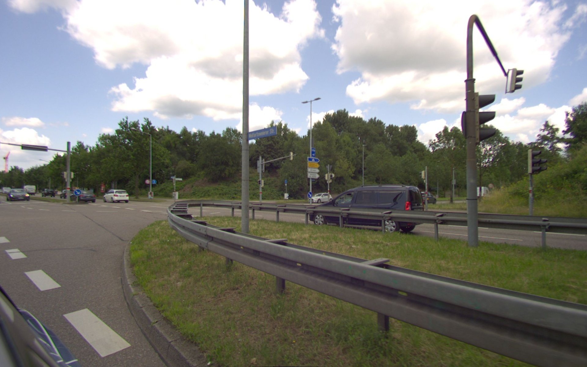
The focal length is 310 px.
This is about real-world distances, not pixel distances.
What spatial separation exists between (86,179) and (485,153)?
76729 mm

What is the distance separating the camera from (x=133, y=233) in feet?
33.6

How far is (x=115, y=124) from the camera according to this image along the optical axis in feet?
155

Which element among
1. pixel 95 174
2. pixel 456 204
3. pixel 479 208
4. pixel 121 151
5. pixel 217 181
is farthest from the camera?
pixel 95 174

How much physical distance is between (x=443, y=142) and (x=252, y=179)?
34402 mm

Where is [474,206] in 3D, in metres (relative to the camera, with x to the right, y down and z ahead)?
(3.94, 0.49, 6.46)

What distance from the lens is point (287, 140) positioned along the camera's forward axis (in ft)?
227

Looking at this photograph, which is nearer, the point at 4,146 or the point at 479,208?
the point at 479,208

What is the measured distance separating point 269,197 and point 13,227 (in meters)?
40.7

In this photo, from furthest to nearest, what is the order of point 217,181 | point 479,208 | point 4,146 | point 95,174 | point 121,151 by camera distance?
point 95,174, point 217,181, point 121,151, point 4,146, point 479,208

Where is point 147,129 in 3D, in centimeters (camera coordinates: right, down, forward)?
(-2212, -801, 4771)

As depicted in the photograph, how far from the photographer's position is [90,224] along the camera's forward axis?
522 inches

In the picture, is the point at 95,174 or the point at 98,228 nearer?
the point at 98,228

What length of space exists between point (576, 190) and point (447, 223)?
17.0 m

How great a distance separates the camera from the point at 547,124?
2997 cm

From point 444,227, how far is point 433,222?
1.89 m

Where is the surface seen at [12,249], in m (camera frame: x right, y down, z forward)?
(-7.02, 1.66, 7.74)

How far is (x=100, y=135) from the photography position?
205ft

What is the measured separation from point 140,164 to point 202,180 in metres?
11.6

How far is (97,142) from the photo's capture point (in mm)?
62042

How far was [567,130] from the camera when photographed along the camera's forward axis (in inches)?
1553

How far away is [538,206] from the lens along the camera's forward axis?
61.6 feet

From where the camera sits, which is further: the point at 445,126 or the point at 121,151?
the point at 121,151
